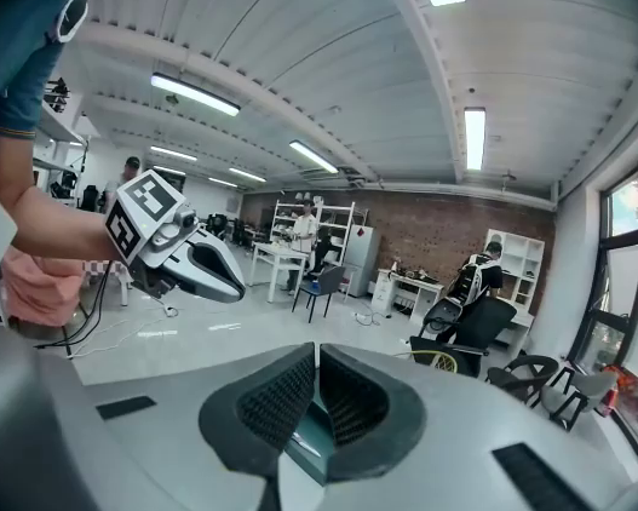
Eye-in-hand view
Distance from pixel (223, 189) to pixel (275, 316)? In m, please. 5.52 meters
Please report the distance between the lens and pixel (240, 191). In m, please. 6.32 meters
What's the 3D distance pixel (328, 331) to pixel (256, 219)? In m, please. 4.90 meters
